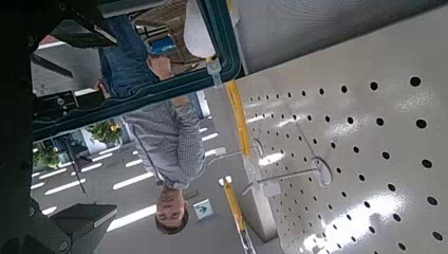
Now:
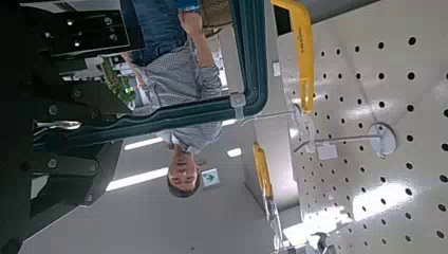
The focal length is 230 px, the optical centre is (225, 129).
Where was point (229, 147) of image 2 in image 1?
[220, 176]
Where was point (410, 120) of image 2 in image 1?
[335, 155]
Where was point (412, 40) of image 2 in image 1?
[321, 90]
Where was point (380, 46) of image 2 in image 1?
[303, 93]
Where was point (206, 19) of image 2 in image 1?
[182, 56]
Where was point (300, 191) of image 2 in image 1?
[276, 220]
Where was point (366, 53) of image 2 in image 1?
[296, 98]
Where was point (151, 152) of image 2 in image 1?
[141, 190]
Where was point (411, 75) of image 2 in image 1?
[327, 118]
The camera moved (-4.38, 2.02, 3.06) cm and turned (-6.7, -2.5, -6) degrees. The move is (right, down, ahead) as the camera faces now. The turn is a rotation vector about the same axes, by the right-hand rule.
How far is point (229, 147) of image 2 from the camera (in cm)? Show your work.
Match in image 1: (220, 176)
Lens distortion: small
Corrected for the turn = (220, 176) rotated by (6.7, 2.5, 6) degrees = (227, 148)
Shift in x = 227 − 229 = -2 px, too small to triangulate
Estimated depth ≈ 373.0 cm
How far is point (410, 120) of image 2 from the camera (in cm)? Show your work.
Match in image 1: (335, 155)
Lens distortion: small
Corrected for the turn = (335, 155) rotated by (6.7, 2.5, 6) degrees = (345, 140)
Shift in x = 345 − 410 = -65 px
Pixels from centre = 345 − 225 = 120 px
Depth = (focal length × move right − pixels from centre × move ahead) ÷ shift = (230 × (-4.38) − 120 × 3.06) ÷ (-65) = (-1007.4 − 367.2) ÷ (-65) = -1374.6 ÷ (-65) = 21.1 cm
